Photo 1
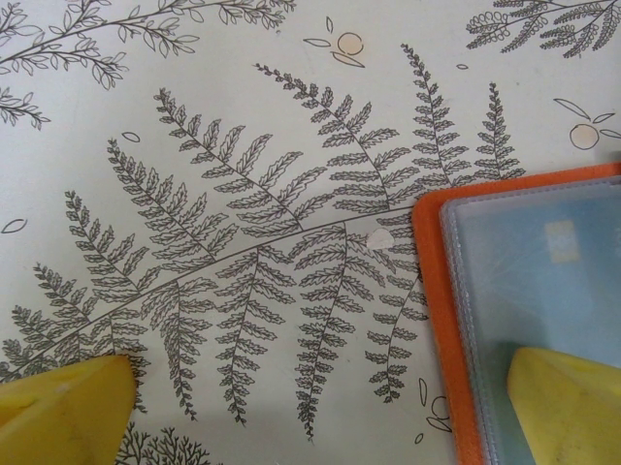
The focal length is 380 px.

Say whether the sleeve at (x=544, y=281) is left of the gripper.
no

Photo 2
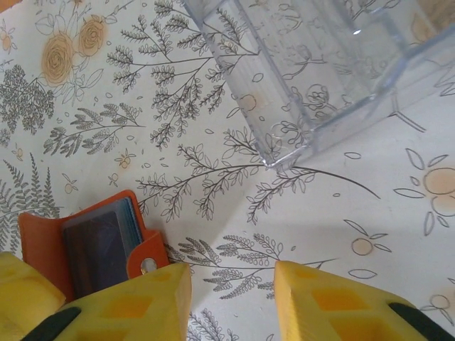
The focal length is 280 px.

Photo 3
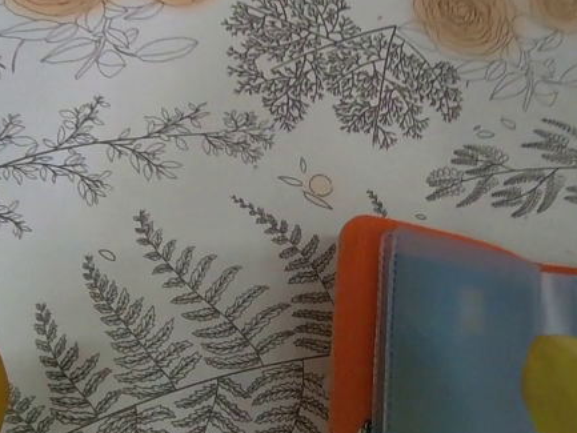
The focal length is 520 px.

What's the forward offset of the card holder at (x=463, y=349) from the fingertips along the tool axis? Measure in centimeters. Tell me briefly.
Around 2.5 centimeters forward.

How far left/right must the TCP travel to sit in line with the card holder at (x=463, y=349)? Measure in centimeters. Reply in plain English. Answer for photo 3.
Roughly 4.9 centimeters to the right for the card holder at (x=463, y=349).

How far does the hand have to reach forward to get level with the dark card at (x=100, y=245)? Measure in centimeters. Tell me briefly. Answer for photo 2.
The dark card at (x=100, y=245) is 7.5 centimeters ahead.

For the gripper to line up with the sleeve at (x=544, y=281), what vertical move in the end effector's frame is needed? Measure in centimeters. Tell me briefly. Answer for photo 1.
Should be 1.7 centimeters up.

